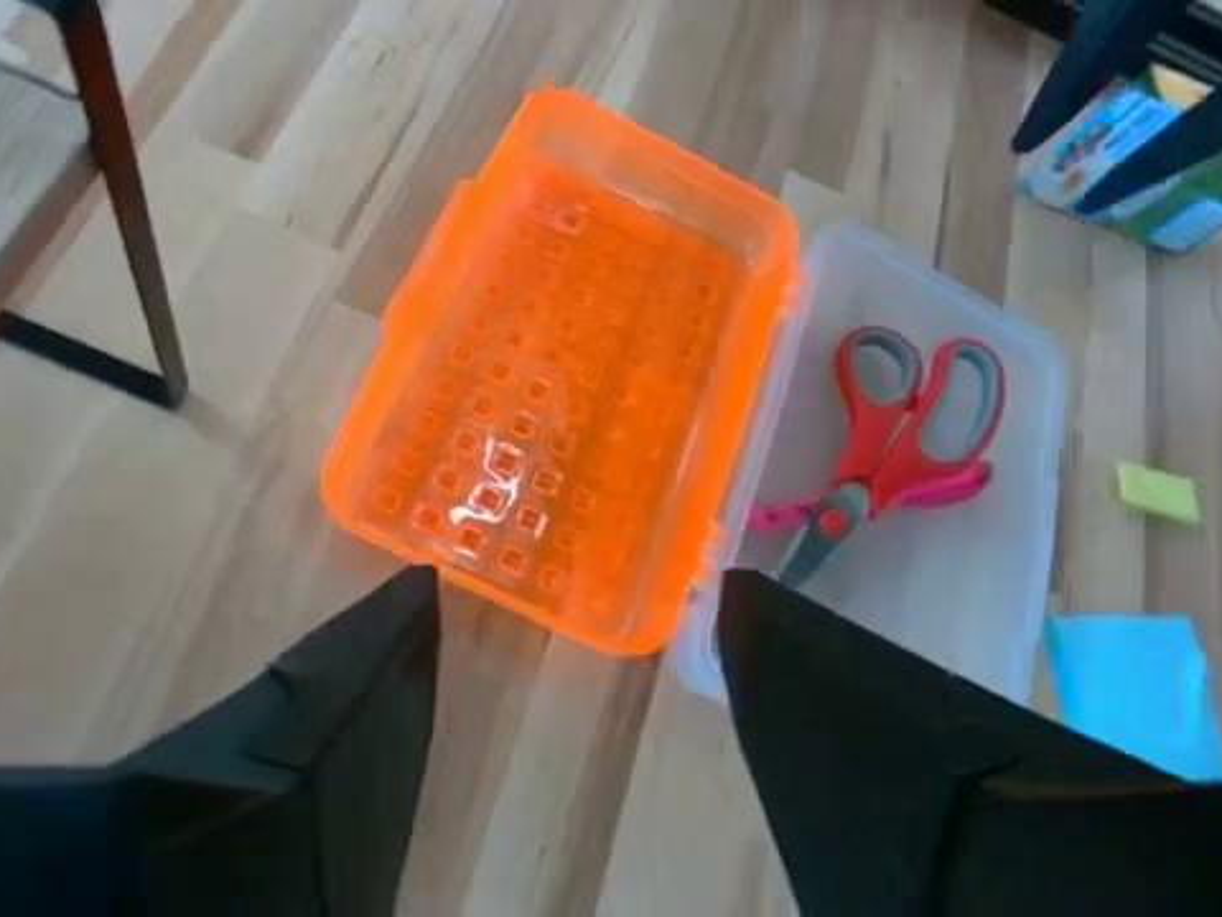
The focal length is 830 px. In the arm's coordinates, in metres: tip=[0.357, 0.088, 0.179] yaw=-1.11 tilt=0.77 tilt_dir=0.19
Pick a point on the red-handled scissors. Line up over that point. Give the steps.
Red-handled scissors: at (889, 469)
Going straight down, the gripper lands at: (414, 728)
Offset right in the image ~ 0.191 m
Offset up in the image ~ 0.104 m
Image right, in the arm's axes = (cos(yaw), sin(yaw)) = (cos(-1.11), sin(-1.11)) = (0.445, -0.896)
Image up, in the arm's axes = (-sin(yaw), cos(yaw)) = (0.896, 0.445)
Move = offset right * image right + offset up * image up = 0.191 * (0.445, -0.896) + 0.104 * (0.896, 0.445) = (0.178, -0.125) m
Target = tip + move = (0.357, 0.088) + (0.178, -0.125) = (0.535, -0.037) m
Distance to move = sqrt(0.178**2 + (-0.125)**2) = 0.218 m
Lined up before moving (within 0.02 m)? 0.218 >= 0.02, so no
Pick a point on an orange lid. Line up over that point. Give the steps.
Orange lid: at (528, 467)
Going straight down, the gripper lands at: (414, 728)
Offset right in the image ~ 0.040 m
Offset up in the image ~ 0.099 m
Image right, in the arm's axes = (cos(yaw), sin(yaw)) = (cos(-1.11), sin(-1.11)) = (0.445, -0.896)
Image up, in the arm's axes = (-sin(yaw), cos(yaw)) = (0.896, 0.445)
Move = offset right * image right + offset up * image up = 0.040 * (0.445, -0.896) + 0.099 * (0.896, 0.445) = (0.107, 0.008) m
Target = tip + move = (0.357, 0.088) + (0.107, 0.008) = (0.464, 0.096) m
Distance to move = sqrt(0.107**2 + 0.008**2) = 0.107 m
Lined up before moving (within 0.02 m)? 0.107 >= 0.02, so no
